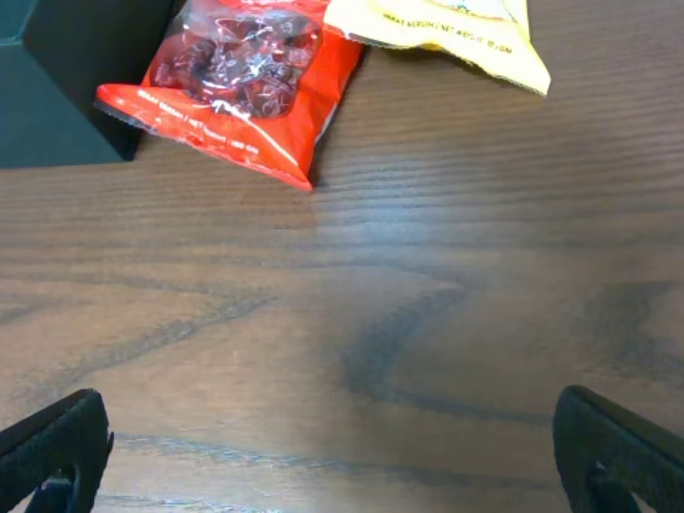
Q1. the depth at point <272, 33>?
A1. 22.0 centimetres

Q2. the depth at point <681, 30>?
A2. 23.1 centimetres

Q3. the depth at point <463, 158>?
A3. 21.6 centimetres

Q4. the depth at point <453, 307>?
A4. 18.8 centimetres

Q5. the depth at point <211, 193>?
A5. 22.7 centimetres

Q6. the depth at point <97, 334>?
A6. 20.3 centimetres

